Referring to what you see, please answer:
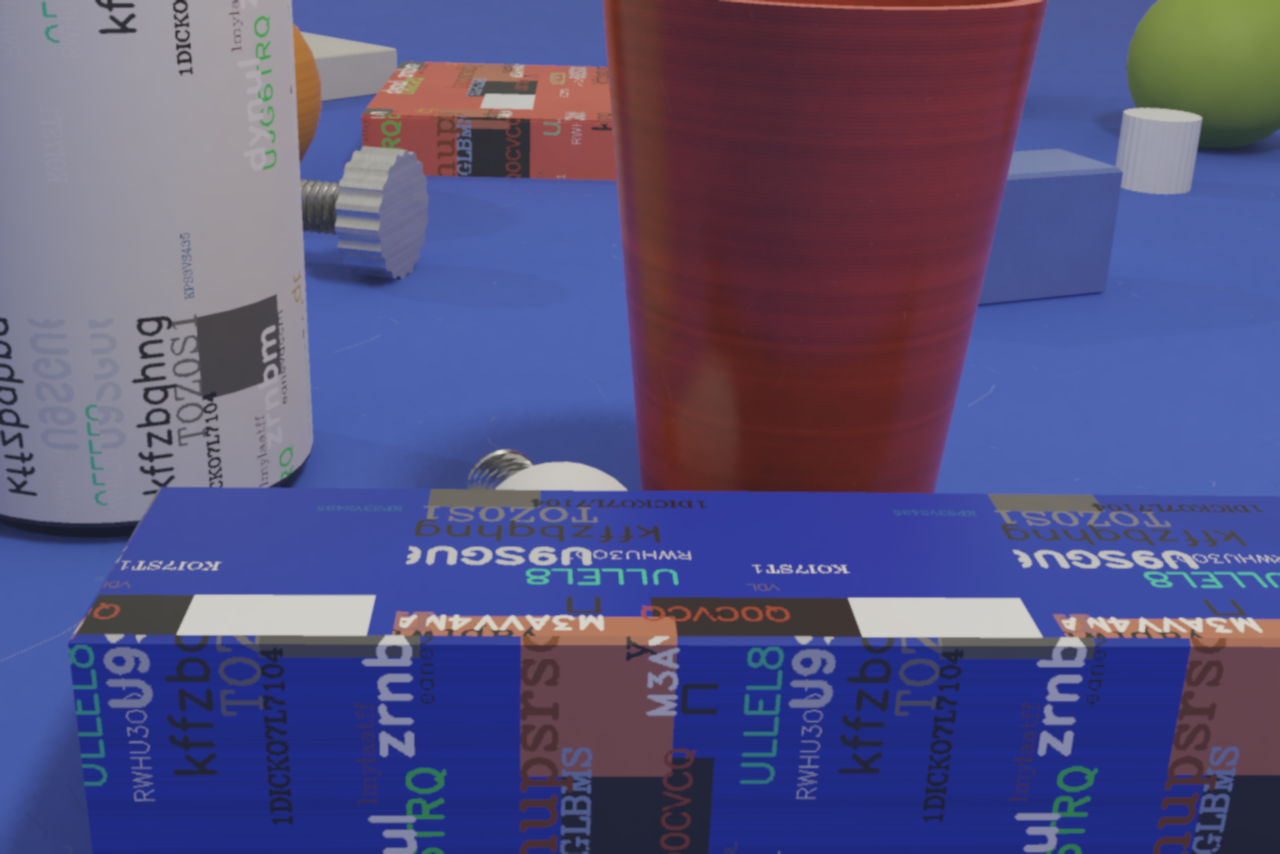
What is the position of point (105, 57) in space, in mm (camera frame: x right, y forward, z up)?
(-90, 261, 62)

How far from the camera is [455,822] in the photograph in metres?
0.199

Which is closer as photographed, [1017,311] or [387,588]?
[387,588]

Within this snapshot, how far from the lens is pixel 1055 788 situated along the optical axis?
20.2 centimetres

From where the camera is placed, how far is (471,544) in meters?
0.214

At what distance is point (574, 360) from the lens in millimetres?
401

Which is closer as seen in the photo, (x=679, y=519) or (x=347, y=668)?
(x=347, y=668)

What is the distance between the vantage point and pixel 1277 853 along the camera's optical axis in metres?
0.208

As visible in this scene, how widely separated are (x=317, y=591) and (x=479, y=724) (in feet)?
0.090

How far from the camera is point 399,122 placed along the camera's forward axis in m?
0.590

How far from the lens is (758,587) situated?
0.205 metres

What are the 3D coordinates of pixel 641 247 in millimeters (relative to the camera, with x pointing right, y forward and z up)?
(0, 261, 30)

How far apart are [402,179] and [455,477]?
6.11 inches

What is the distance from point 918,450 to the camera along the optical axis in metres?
0.269

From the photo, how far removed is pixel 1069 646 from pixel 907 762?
26 millimetres

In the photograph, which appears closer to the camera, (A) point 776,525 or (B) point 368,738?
(B) point 368,738

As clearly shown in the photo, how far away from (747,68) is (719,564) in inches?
3.00
